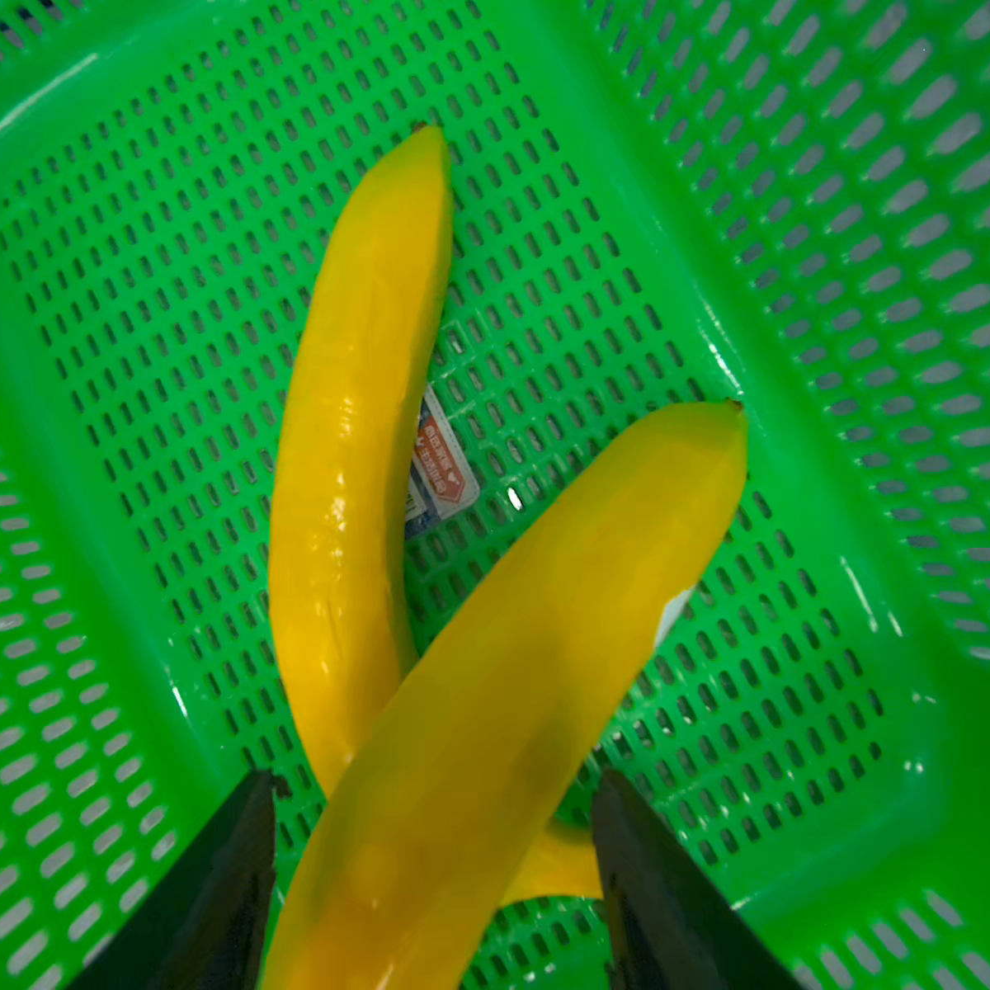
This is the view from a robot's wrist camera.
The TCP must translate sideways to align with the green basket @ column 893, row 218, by 9 cm right.
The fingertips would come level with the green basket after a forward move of 6 cm.
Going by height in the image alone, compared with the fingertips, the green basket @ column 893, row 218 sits higher.
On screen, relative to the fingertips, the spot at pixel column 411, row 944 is lower.
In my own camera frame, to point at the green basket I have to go up.
